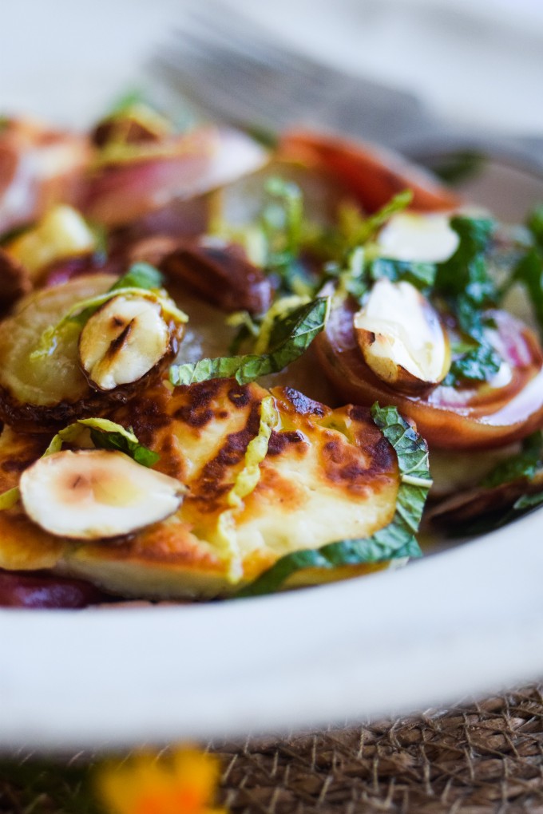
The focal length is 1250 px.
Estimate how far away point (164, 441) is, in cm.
13.3
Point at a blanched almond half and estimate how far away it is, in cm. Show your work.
Location: (96, 493)
Endpoints: (21, 491), (180, 496)
Apparent size = √((180 − 21)² + (496 − 491)²) = 159 px
Physical size ≈ 1.6 cm
Distance from the camera = focal length × physical size ÷ apparent size = 1250 × 1.6 ÷ 159 = 12.6 cm
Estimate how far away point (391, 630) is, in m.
0.11
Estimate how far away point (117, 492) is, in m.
0.13
